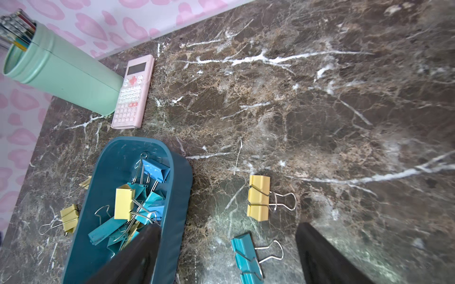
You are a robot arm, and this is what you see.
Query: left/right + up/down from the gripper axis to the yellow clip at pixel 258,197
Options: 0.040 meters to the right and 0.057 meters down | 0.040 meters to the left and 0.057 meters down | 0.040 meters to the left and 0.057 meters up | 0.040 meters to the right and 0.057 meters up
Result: 0.040 meters to the right and 0.057 meters down
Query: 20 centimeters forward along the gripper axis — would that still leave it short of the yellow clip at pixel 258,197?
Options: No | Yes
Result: No
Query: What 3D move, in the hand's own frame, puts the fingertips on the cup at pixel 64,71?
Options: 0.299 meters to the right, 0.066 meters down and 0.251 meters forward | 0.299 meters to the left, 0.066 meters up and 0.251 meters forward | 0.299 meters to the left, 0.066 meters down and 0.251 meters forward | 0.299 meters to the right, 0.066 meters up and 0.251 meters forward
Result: 0.299 meters to the left, 0.066 meters up and 0.251 meters forward
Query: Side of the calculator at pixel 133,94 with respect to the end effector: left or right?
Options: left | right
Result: left
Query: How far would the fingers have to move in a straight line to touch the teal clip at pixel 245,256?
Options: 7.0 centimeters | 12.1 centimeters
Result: 12.1 centimeters
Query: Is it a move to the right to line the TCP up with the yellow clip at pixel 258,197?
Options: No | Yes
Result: Yes
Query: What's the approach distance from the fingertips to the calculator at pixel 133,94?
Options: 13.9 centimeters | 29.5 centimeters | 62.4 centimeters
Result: 29.5 centimeters
